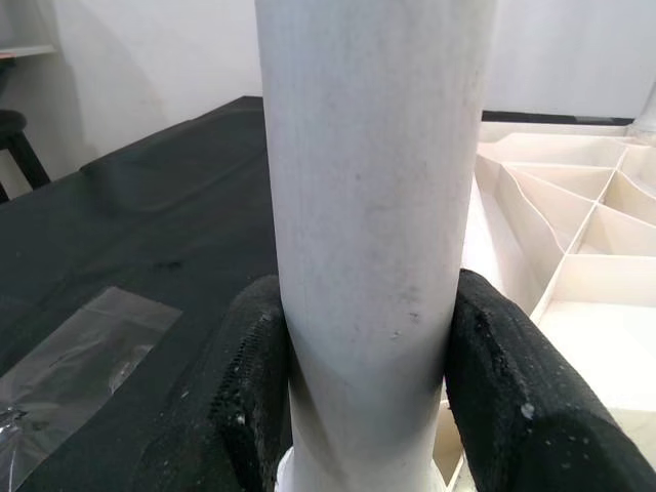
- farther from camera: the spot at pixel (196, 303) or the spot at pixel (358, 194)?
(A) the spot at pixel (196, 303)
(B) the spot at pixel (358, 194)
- A
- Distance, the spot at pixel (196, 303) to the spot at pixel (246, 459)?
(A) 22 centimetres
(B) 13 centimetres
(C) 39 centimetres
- A
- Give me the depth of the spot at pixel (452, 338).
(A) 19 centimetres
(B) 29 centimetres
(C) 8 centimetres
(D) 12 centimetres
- C
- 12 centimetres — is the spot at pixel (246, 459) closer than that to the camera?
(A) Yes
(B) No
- A
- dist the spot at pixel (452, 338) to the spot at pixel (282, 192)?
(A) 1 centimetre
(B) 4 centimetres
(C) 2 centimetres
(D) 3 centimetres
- B
